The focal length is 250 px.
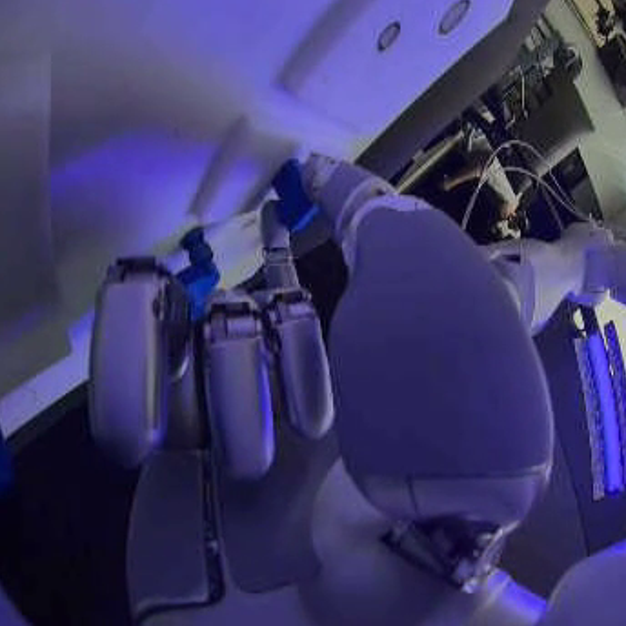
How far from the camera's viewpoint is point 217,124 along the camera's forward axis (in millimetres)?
72

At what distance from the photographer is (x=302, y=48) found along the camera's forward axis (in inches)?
2.47

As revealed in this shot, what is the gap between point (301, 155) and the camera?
123 mm

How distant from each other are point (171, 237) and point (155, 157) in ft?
0.173

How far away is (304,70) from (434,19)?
0.231 feet

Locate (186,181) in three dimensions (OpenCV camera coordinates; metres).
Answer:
(-0.052, -0.041, 0.086)

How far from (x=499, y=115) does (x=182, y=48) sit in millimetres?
722

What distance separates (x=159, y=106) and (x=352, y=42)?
0.222 ft

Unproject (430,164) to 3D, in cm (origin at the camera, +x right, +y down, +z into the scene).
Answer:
(71.0, -70.7, 125.0)

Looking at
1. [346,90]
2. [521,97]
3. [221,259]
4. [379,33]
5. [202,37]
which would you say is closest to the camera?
[202,37]

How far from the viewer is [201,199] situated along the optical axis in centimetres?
10.0

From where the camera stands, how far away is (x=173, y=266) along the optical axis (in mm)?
140

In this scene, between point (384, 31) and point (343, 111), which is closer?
point (384, 31)

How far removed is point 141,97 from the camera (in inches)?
1.75

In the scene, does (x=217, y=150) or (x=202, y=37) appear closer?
(x=202, y=37)

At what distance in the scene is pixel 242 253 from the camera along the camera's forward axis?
22.6cm

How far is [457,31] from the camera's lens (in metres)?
0.087

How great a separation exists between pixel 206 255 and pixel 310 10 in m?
0.106

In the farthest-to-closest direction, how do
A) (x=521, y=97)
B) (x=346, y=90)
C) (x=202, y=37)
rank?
(x=521, y=97), (x=346, y=90), (x=202, y=37)

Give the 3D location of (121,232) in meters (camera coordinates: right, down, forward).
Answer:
(-0.077, -0.022, 0.078)

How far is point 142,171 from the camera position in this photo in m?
0.065

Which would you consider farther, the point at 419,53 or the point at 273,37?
the point at 419,53

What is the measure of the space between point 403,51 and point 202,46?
0.315 feet
